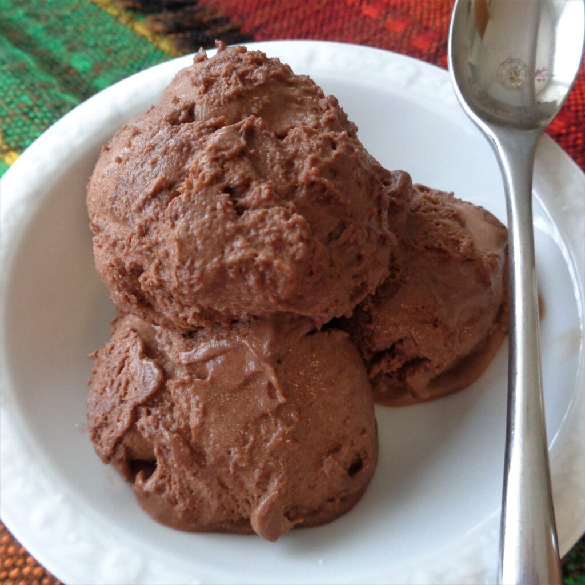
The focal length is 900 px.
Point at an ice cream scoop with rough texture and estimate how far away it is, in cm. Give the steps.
Position in the image: (241, 200)
Edge pixels: (89, 204), (400, 193)
Size in the image = sqrt((400 - 89)^2 + (204 - 193)^2) = 311 px
Real size ≈ 6.2 cm
Distance from the camera = focal length * real size / size in the image = 900 * 6.2 / 311 = 17.9 cm
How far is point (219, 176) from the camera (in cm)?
17.5
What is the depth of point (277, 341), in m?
0.188
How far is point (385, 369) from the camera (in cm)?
21.4
